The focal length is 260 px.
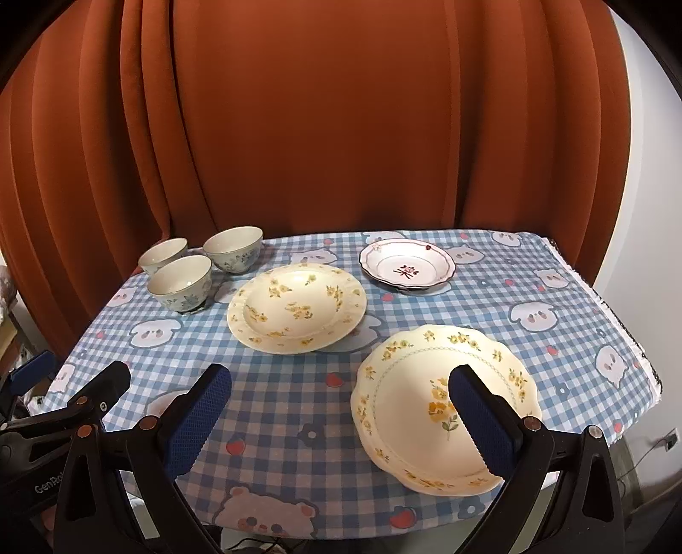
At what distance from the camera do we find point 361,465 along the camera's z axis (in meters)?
0.219

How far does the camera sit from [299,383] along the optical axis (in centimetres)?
30.3

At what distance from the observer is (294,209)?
1.952 feet

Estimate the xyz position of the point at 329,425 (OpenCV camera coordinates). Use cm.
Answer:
(-1.1, 14.4, 25.8)

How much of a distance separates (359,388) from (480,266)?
0.405 m

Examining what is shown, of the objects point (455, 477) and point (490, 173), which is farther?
point (490, 173)

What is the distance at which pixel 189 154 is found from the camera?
0.467 m

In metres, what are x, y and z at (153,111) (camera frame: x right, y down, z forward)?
(-0.414, -0.405, 0.367)

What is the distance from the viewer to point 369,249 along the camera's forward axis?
0.505 metres

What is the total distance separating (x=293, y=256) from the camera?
1.835 ft

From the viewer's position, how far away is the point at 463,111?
444 mm

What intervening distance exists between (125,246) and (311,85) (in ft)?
2.117

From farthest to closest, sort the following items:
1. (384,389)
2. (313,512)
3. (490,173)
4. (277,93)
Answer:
(490,173) > (277,93) > (384,389) > (313,512)

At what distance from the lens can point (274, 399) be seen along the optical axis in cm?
28.5

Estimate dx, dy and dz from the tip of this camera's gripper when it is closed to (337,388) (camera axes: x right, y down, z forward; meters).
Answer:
(-0.003, 0.077, 0.168)

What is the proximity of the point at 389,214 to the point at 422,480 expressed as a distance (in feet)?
1.840

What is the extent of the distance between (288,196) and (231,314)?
13.14 inches

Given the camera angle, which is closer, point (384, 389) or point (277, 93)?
point (384, 389)

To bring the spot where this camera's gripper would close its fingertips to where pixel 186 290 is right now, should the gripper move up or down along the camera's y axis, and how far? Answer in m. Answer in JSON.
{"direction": "up", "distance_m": 0.039}

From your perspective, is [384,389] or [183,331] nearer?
[384,389]

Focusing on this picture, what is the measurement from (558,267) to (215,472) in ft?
2.586

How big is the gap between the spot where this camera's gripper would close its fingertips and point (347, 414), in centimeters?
17.1

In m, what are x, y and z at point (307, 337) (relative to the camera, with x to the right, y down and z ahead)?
(-0.040, 0.056, 0.321)

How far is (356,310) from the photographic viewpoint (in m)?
0.358

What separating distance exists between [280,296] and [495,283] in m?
0.407

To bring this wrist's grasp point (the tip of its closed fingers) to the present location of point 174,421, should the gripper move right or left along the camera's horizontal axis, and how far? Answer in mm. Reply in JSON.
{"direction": "left", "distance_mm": 55}

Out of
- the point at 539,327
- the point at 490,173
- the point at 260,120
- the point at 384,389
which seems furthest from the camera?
the point at 490,173
